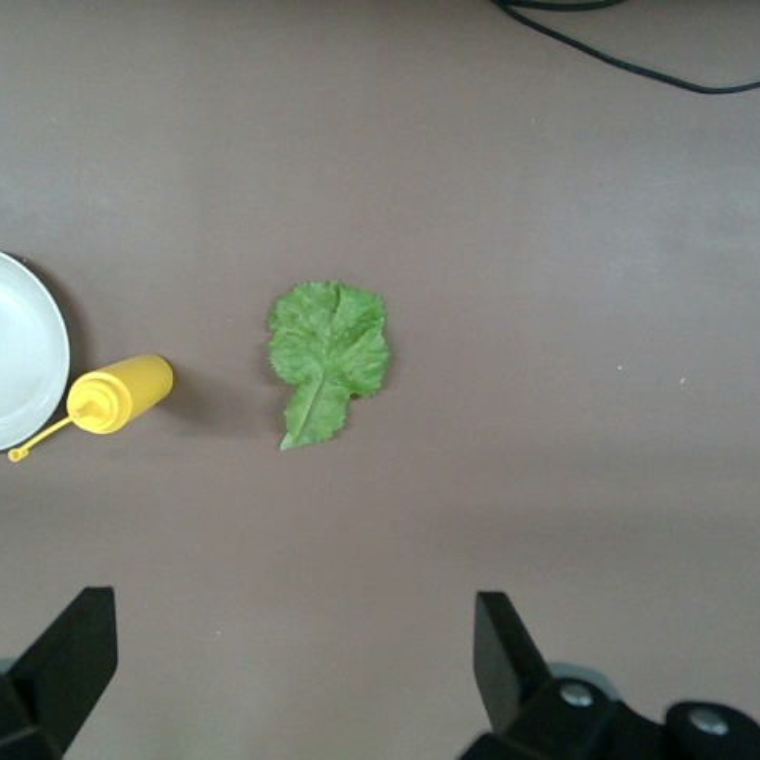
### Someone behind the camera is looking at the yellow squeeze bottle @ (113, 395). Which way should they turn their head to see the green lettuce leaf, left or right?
right

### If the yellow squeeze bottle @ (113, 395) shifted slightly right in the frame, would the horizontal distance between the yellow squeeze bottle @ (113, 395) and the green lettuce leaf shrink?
yes

